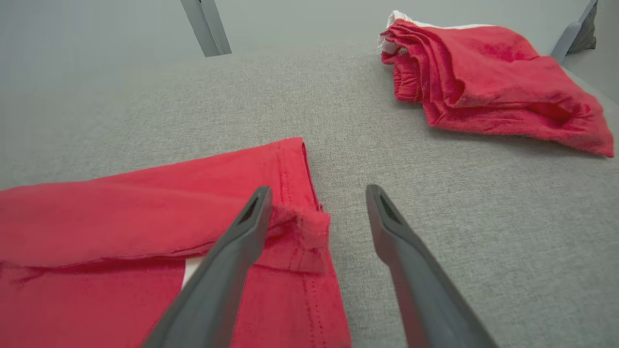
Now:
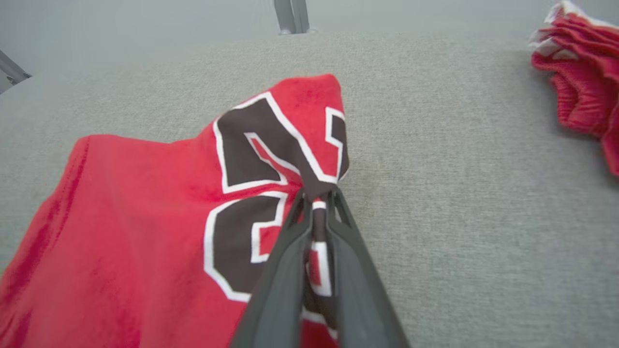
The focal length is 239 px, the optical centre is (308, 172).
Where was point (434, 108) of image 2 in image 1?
[307, 100]
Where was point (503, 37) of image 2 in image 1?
[368, 46]
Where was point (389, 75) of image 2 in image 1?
[276, 80]
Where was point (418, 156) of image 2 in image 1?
[290, 135]
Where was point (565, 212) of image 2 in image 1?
[397, 158]
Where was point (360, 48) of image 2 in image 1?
[257, 62]
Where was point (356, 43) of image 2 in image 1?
[254, 59]
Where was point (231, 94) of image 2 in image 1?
[137, 107]
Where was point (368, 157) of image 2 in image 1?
[250, 141]
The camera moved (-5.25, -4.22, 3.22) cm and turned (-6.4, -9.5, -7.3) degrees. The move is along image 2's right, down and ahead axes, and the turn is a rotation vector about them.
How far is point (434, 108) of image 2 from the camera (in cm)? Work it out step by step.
In image 1: (307, 100)
Lens distortion: small
With the camera's turn undone = (307, 100) rotated by (6.4, 9.5, 7.3) degrees = (359, 71)
Shift in x = 359 - 434 = -75 px
Pixels from centre = 359 - 308 = 51 px
Depth = (focal length × move right - pixels from centre × move ahead) / shift = (239 × (-5.25) - 51 × 3.22) / (-75) = (-1254.75 - 164.22) / (-75) = -1418.97 / (-75) = 18.9 cm
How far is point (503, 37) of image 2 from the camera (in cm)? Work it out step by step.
In image 1: (368, 46)
Lens distortion: too large to triangulate
Depth ≈ 23.5 cm
